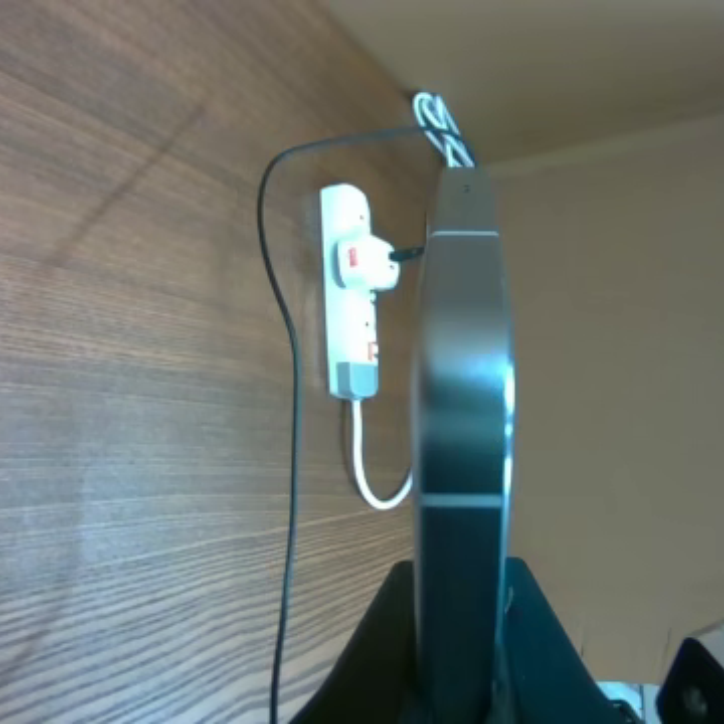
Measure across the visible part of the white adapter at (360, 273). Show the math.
Real size ≈ 20.2 cm
Edge pixels: (358, 189), (364, 396)
Size in the image = √((364 - 358)² + (396 - 189)²) = 207 px
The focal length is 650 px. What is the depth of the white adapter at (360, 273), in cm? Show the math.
Distance = focal length · real size / size in the image = 650 · 20.2 / 207 = 63.4 cm
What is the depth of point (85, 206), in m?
0.390
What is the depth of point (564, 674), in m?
0.061
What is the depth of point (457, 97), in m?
0.857
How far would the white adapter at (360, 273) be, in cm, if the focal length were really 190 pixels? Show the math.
Distance = focal length · real size / size in the image = 190 · 20.2 / 207 = 18.5 cm
